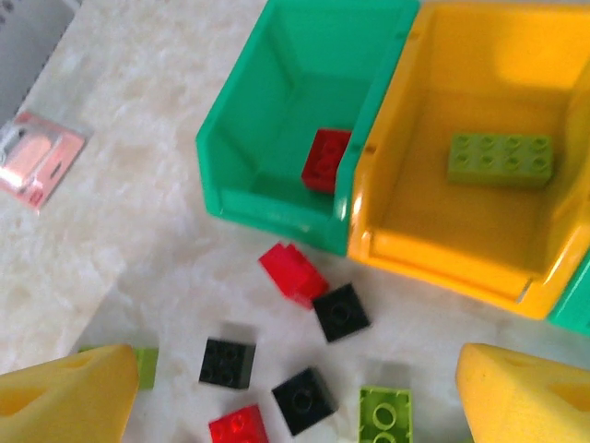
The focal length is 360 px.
Keeping the lime brick located at 500,160 visible while masking the red brick located at 324,160, from which side of the image should a card slide in: right or left?

left

Drawing a vertical divider line midway between the lime brick located at 500,160 and the red brick located at 324,160, which side of it is the lime brick located at 500,160 on, right or left?

right

If I push the orange bin located at 433,244 from its left side, will it move toward the centre or away from the centre of the photo?

away from the centre

